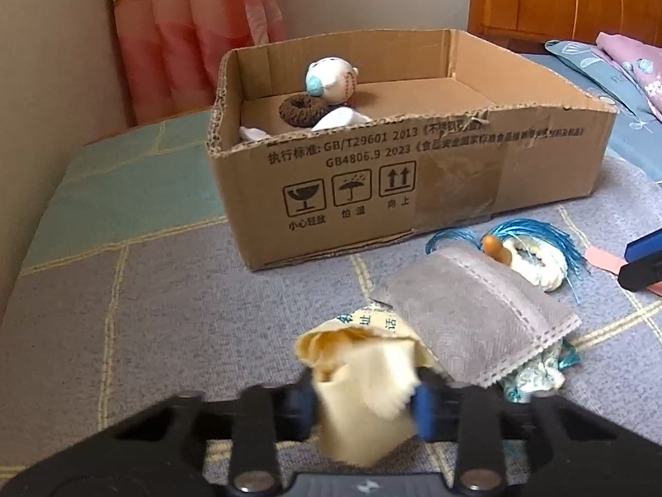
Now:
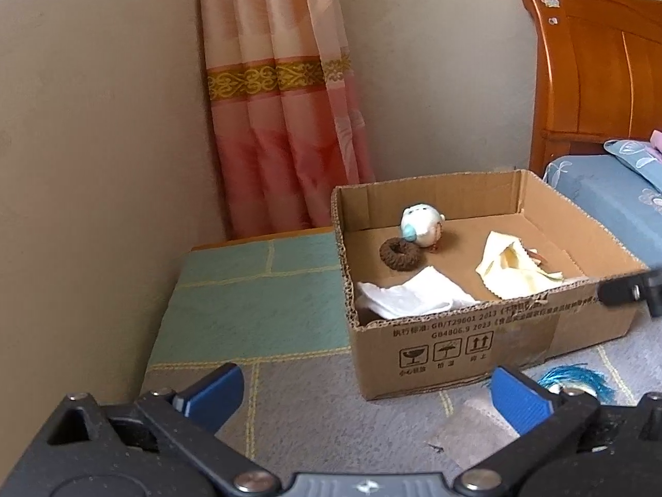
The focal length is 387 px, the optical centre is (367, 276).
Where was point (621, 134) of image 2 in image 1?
[565, 35]
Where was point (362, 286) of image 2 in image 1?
[245, 130]
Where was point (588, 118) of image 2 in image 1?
[528, 17]
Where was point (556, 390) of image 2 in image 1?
[512, 245]
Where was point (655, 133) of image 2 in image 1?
[602, 35]
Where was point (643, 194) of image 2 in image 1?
[588, 91]
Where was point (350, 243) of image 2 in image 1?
[248, 107]
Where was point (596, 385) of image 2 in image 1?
[561, 245]
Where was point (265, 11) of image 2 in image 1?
out of view
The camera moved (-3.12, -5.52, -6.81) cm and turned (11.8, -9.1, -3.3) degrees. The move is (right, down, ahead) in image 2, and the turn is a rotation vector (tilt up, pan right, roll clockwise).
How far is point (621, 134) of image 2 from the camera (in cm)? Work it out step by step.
Match in image 1: (565, 35)
Lens distortion: too large to triangulate
Depth by eye ≈ 104.0 cm
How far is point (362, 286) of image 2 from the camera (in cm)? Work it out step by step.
Match in image 1: (245, 130)
Lens distortion: too large to triangulate
Depth by eye ≈ 31.6 cm
